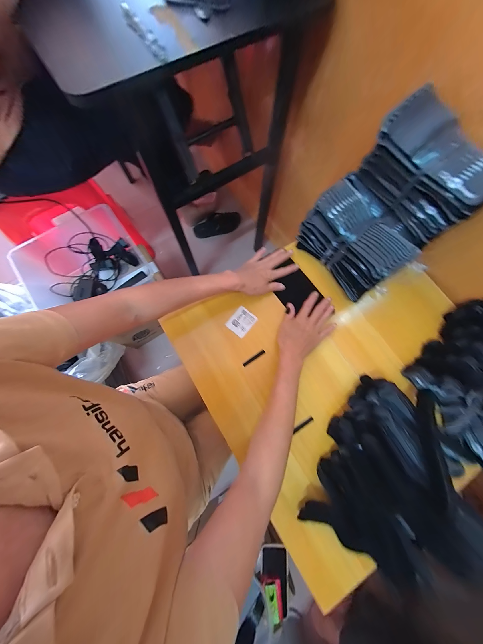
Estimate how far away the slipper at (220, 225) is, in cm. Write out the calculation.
Edge pixels: (193, 228), (241, 218)
Real span parallel to the image plane ≈ 25.8 cm
Apparent span = √((241 - 193)² + (228 - 218)²) = 49 px
Focal length ≈ 210 px
Depth = focal length × real span / apparent span = 210 × 25.8 / 49 = 110.6 cm
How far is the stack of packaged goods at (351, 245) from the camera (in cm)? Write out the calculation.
Edge pixels: (320, 197), (394, 273)
Real span parallel to the image plane ≈ 22.2 cm
Apparent span = √((394 - 320)² + (273 - 197)²) = 106 px
Depth = focal length × real span / apparent span = 210 × 22.2 / 106 = 44.0 cm
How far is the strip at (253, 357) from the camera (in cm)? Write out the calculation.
Edge pixels: (242, 365), (265, 350)
Real span parallel to the image plane ≈ 5.7 cm
Apparent span = √((265 - 242)² + (365 - 350)²) = 27 px
Depth = focal length × real span / apparent span = 210 × 5.7 / 27 = 44.3 cm
